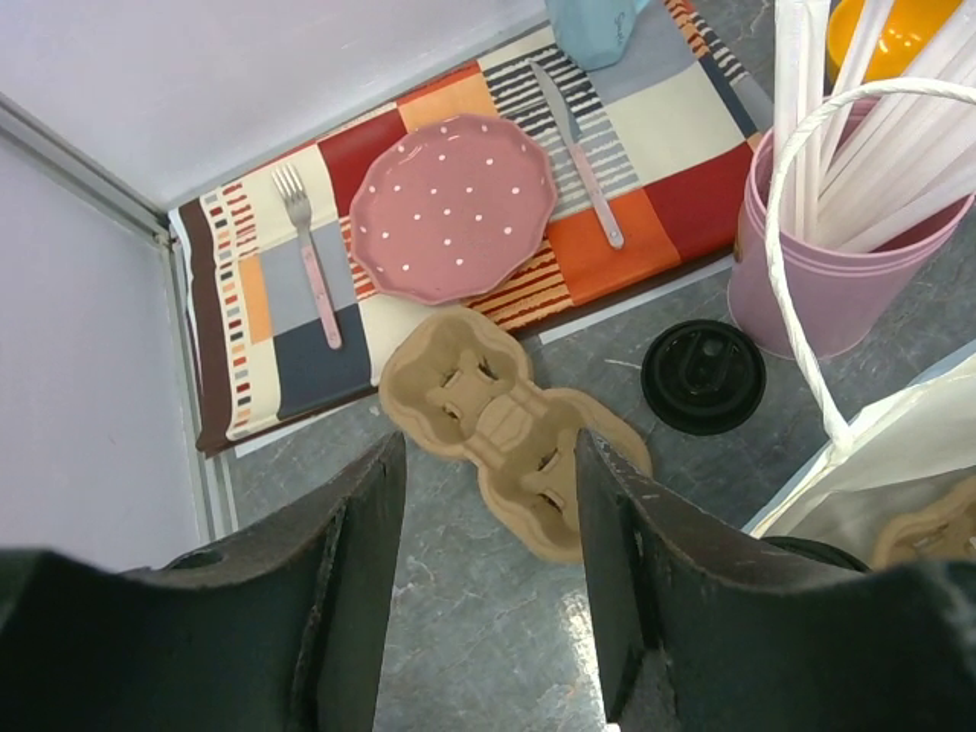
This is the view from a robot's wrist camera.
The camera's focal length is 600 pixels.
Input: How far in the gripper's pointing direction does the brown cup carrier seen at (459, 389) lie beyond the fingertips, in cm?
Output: 21.7 cm
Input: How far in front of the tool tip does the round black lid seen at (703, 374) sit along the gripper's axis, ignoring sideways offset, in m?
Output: 0.195 m
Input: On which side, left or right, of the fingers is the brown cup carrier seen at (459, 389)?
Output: Left
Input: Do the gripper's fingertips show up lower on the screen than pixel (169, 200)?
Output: Yep
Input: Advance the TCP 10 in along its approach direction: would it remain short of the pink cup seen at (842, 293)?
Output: Nope
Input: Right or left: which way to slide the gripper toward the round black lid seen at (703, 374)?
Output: Right
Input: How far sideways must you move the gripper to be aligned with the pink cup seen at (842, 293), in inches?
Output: Right by 7.8 in
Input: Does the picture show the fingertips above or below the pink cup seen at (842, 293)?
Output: Below
